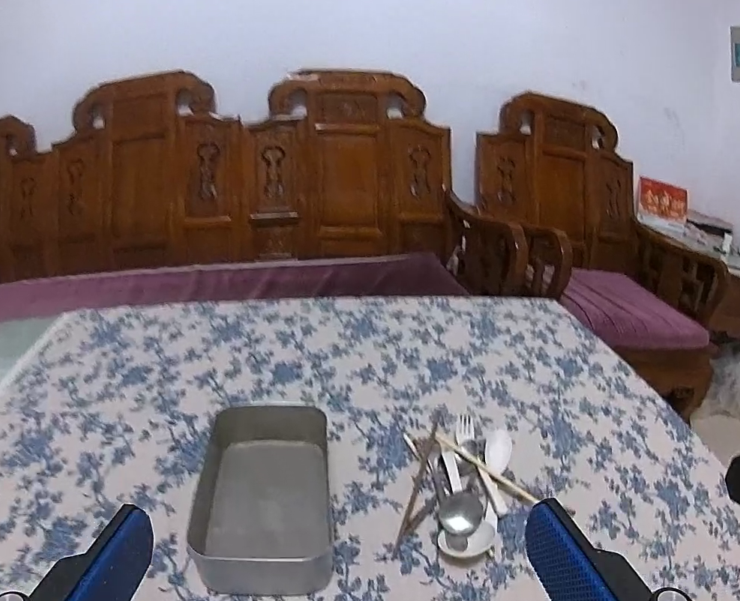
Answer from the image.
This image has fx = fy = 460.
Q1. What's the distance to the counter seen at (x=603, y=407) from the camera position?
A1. 61.9 centimeters.

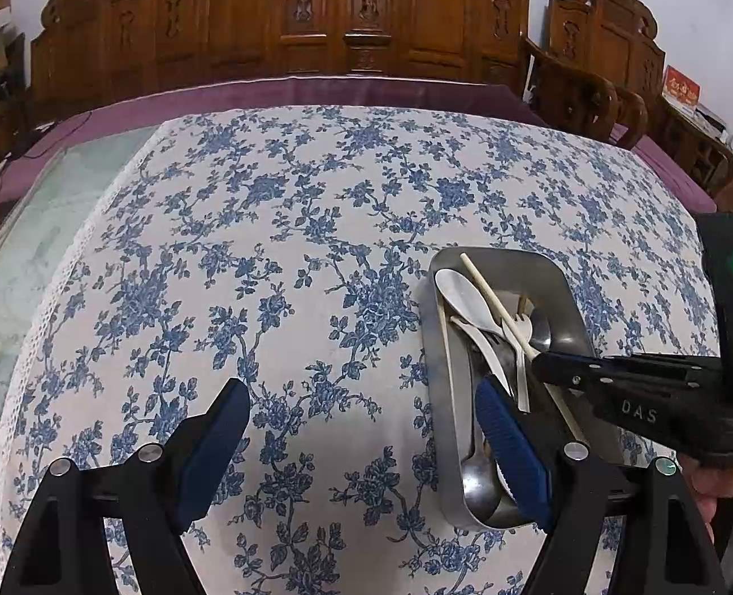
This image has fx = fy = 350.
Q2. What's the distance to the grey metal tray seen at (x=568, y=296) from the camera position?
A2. 25.7 centimeters.

